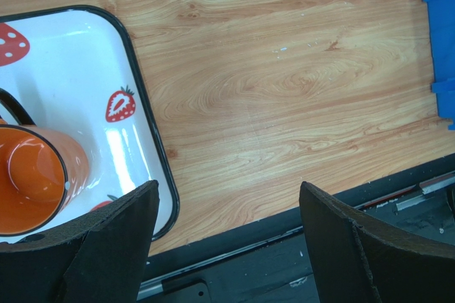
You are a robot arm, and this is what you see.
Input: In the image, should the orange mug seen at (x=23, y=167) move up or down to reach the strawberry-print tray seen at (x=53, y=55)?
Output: up
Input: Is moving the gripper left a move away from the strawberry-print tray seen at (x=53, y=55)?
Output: no
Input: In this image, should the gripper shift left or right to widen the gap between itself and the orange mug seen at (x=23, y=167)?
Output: right
